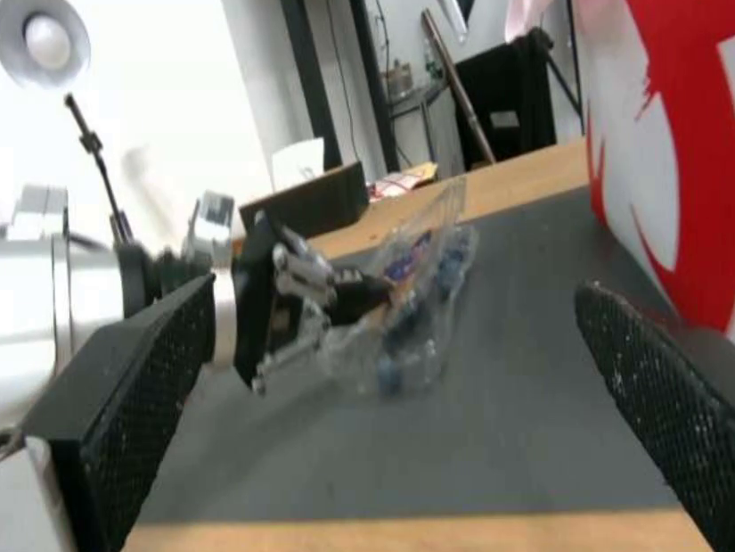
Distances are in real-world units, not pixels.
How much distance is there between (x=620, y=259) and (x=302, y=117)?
0.851m

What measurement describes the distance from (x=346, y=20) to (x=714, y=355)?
136.1 cm

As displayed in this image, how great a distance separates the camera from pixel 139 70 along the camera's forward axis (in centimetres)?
92.1

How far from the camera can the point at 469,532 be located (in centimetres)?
20.6

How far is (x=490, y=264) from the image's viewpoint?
44.3cm

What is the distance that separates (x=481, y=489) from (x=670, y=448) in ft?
0.490

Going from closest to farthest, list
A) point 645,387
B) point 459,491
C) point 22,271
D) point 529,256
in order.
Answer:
point 645,387, point 22,271, point 459,491, point 529,256

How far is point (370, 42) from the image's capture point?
1406 millimetres

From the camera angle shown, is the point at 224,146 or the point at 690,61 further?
the point at 224,146

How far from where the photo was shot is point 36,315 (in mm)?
187

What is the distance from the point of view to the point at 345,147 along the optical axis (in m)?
1.111

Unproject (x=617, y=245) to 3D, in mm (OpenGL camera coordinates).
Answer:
(224, 20, -391)

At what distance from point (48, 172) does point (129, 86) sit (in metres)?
0.325

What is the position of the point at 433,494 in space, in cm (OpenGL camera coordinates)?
(3.5, -8.7, -23.2)

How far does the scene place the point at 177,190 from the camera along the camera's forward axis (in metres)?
0.984

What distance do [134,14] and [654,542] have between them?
1054 millimetres

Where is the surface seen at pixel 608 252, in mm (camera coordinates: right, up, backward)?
(211, 15, -382)

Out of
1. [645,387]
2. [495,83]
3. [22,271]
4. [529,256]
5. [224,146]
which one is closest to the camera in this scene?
[645,387]

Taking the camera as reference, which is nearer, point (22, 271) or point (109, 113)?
point (22, 271)

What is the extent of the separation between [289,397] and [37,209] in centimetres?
20.6

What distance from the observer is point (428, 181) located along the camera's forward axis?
4.333 feet

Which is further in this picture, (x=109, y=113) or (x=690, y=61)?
(x=109, y=113)

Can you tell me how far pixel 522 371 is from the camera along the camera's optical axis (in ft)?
0.952
